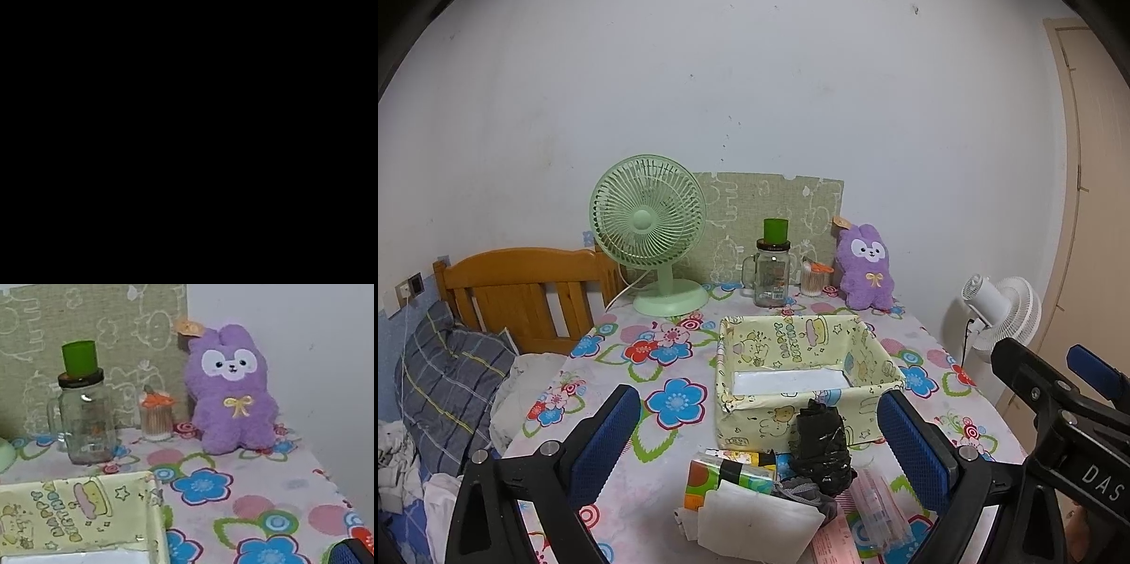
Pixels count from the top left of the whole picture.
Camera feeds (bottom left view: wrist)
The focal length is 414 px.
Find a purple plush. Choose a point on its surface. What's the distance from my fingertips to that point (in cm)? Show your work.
Where the fingertips would meet: at (160, 537), depth ≈ 12.9 cm
Purple plush: at (231, 393), depth ≈ 63.2 cm
Ahead = object depth - fingertip depth = 63.2 - 12.9 = 50.3 cm
Right of the fingertips ≈ 11.4 cm
Down from the fingertips ≈ -8.3 cm
Total distance = √(ahead² + right² + down²) = √(50.3² + 11.4² + (-8.3)²) = 52.2 cm
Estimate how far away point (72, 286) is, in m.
0.686
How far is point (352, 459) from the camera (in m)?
0.832
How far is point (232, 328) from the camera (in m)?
0.700
